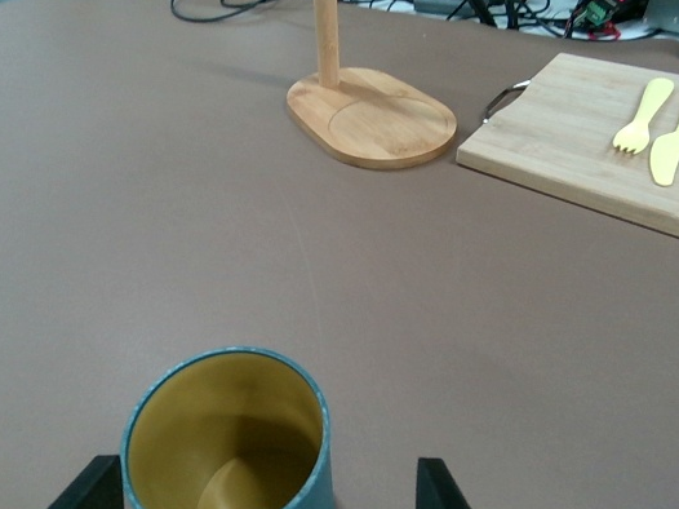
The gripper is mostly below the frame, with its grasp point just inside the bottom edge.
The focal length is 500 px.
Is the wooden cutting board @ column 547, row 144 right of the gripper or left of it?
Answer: Right
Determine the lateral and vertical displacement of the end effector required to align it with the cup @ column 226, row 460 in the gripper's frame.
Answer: Left: 3.2 centimetres / down: 4.0 centimetres
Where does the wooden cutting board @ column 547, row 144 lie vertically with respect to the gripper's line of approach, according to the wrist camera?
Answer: Up: 17.4 centimetres
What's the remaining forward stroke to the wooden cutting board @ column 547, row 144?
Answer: 29.8 centimetres
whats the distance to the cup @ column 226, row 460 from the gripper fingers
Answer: 12.6 centimetres
